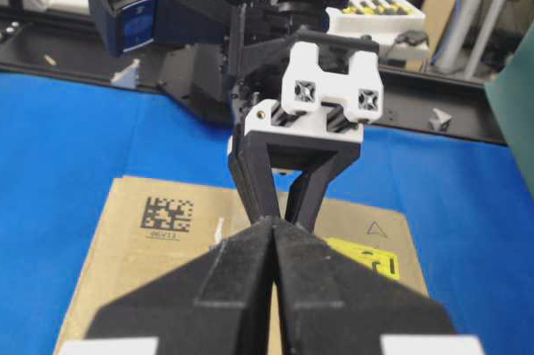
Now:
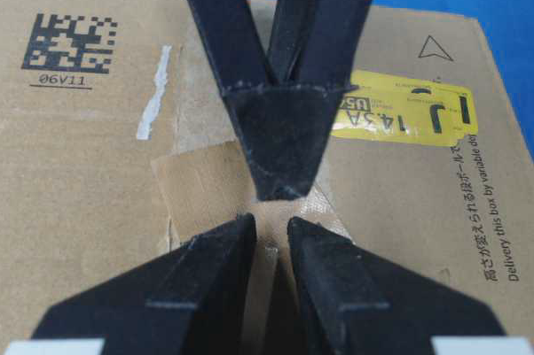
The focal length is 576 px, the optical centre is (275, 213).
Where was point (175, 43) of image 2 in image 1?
[226, 217]
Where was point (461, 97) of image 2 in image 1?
[391, 259]
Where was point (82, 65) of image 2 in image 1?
[174, 227]
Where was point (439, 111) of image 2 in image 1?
[377, 265]
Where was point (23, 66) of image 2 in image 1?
[141, 226]
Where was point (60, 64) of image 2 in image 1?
[162, 226]
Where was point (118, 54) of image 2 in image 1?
[194, 221]
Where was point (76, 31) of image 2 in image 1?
[170, 207]
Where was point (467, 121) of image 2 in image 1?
[393, 272]
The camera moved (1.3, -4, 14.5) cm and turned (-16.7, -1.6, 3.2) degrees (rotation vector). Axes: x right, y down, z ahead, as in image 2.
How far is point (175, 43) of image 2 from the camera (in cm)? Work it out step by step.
In image 1: (226, 217)
Lens distortion: small
Corrected for the turn = (226, 217) rotated by (16.7, 1.6, -3.2) degrees = (236, 47)
Disparity in x = 236 − 175 = 61 px
Pixels from centre = 236 − 275 = -39 px
Depth = (focal length × move right − pixels from centre × move ahead) / disparity = (576 × 1.3 − (-39) × 14.5) / 61 = (748.8 − (-565.5)) / 61 = 1314.3 / 61 = 21.5 cm
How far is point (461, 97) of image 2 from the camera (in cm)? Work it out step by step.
In image 1: (391, 259)
Lens distortion: small
Corrected for the turn = (391, 259) rotated by (16.7, 1.6, -3.2) degrees = (408, 82)
Disparity in x = 408 − 461 = -53 px
Pixels from centre = 408 − 275 = 133 px
Depth = (focal length × move right − pixels from centre × move ahead) / disparity = (576 × 1.3 − 133 × 14.5) / (-53) = (748.8 − 1928.5) / (-53) = -1179.7 / (-53) = 22.3 cm
